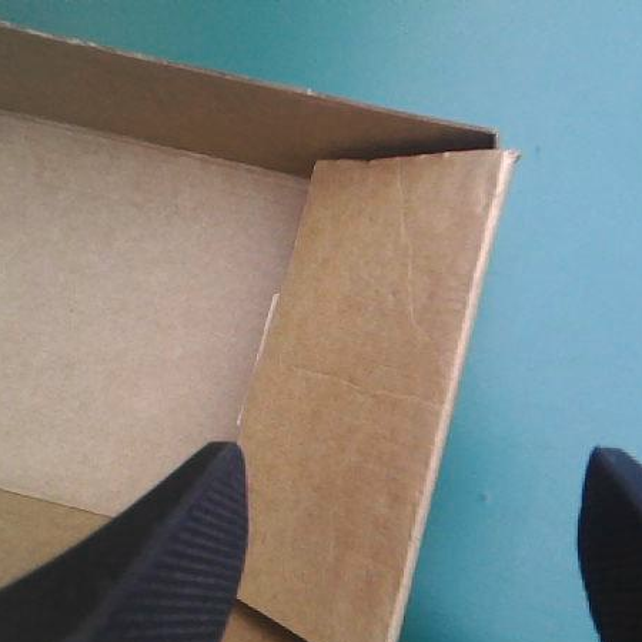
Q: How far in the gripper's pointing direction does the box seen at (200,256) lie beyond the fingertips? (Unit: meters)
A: Roughly 0.226 meters.
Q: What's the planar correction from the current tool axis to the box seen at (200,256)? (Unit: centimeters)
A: Go 10.2 centimeters to the left and 2.4 centimeters down.
